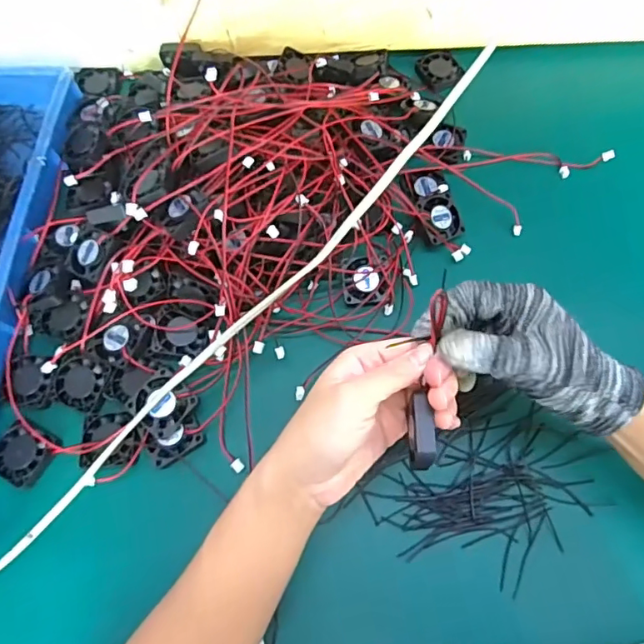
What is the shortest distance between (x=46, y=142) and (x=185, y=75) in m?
0.14

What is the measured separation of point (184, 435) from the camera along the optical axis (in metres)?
0.42

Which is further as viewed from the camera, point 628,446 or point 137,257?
point 137,257

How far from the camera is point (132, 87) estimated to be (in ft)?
1.74

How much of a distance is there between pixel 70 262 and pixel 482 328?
33.1 centimetres

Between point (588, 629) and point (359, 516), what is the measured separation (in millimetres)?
168

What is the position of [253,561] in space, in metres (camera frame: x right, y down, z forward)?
(-0.038, 0.140, 0.328)

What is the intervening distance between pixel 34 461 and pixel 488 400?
1.135ft

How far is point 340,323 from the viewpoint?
0.42 metres

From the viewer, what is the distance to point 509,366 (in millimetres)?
288

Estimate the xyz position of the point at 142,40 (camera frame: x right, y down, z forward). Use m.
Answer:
(-0.174, -0.279, 0.512)

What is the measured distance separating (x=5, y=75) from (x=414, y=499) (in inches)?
20.85

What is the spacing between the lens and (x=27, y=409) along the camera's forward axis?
1.435 ft

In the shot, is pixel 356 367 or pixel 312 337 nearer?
pixel 356 367

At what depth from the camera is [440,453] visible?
40.0 cm

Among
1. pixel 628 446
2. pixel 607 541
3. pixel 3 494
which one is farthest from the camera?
pixel 3 494

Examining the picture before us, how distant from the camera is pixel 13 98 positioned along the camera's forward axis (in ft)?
1.77

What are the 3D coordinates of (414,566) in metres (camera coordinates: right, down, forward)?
(0.067, 0.169, 0.378)

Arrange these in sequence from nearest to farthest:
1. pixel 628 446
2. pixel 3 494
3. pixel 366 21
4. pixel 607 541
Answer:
pixel 628 446 < pixel 607 541 < pixel 3 494 < pixel 366 21

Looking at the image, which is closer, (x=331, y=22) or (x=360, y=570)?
(x=360, y=570)

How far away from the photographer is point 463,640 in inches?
14.06

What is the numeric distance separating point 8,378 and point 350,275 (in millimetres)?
281

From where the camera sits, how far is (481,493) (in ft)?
1.28
